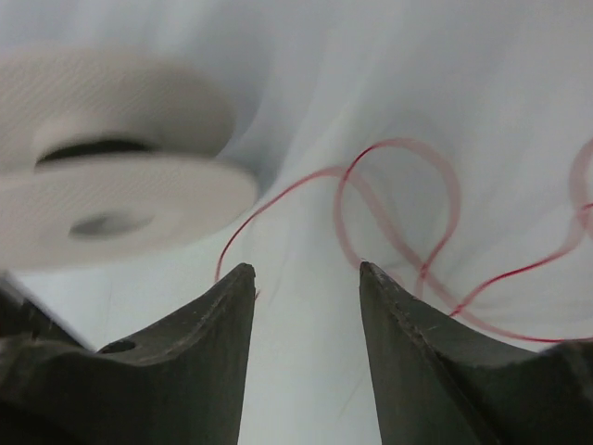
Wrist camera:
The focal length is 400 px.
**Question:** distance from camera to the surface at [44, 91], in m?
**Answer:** The depth is 0.222 m.

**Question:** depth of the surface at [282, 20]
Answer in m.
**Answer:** I'd say 0.350 m.

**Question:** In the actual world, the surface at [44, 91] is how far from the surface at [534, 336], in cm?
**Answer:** The distance is about 33.0 cm.

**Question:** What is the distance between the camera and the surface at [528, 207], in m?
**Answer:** It's roughly 0.260 m from the lens.

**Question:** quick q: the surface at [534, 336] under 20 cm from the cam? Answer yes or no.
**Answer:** No.

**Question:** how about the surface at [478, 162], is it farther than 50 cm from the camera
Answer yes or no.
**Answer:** No.

